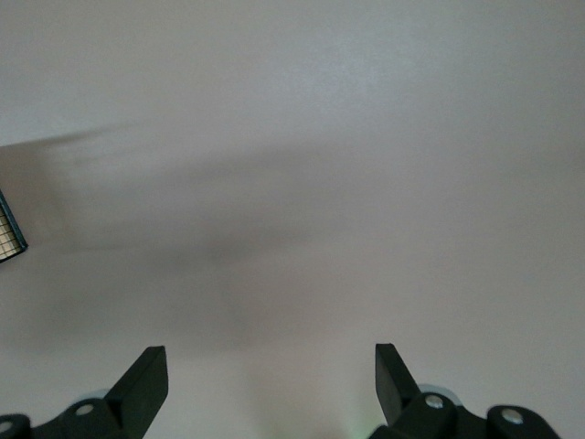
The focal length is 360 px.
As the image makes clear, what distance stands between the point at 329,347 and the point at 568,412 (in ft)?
1.463

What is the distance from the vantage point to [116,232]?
0.540 m

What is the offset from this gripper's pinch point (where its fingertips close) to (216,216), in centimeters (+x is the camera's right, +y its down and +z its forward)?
(-10.7, -6.7, 36.6)

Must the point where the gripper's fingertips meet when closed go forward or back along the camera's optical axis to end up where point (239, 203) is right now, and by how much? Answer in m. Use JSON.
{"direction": "forward", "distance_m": 0.360}

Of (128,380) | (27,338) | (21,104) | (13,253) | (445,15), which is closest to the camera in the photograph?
(128,380)

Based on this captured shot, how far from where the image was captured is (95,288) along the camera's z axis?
0.567m

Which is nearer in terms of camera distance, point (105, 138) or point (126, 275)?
point (105, 138)

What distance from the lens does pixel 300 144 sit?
49.9 centimetres

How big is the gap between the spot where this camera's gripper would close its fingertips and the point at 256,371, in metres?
0.491

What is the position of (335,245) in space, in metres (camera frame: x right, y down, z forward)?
(0.061, 0.038, 0.541)

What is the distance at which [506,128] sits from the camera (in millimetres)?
488

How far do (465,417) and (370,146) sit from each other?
431 millimetres

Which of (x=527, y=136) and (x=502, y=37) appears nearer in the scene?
(x=502, y=37)

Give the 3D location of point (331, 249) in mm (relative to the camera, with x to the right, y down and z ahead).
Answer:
(56, 43, 543)

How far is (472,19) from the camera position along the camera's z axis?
1.478ft

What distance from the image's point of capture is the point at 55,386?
623 mm

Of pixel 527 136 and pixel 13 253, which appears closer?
pixel 527 136

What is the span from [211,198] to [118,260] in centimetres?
18.3

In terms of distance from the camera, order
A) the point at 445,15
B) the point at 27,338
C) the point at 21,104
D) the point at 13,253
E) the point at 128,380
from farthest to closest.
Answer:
the point at 27,338 → the point at 13,253 → the point at 21,104 → the point at 445,15 → the point at 128,380

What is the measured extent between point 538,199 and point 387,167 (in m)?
0.232

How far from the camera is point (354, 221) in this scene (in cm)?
53.0

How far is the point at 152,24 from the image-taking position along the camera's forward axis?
0.457 meters

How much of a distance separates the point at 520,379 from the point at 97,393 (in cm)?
74.1

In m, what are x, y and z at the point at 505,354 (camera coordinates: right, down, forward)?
(0.355, 0.225, 0.592)

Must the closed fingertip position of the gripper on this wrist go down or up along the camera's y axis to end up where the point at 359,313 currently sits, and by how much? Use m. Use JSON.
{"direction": "down", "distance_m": 0.090}

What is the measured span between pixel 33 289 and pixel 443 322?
26.41 inches

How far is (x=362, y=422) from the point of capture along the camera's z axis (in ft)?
2.093
